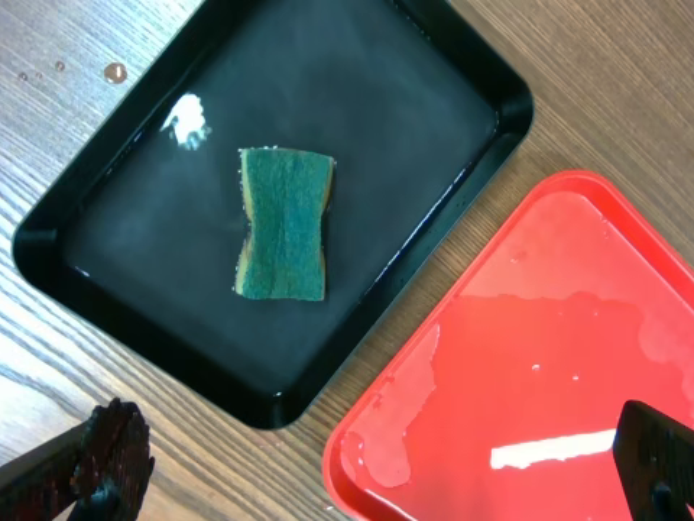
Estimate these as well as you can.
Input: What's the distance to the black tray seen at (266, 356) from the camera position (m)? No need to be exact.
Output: I'd say 0.32m.
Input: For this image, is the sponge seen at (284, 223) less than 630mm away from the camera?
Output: Yes.
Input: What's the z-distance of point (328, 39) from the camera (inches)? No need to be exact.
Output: It's roughly 12in from the lens.
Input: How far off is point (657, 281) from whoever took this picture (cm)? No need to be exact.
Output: It's about 35cm away.
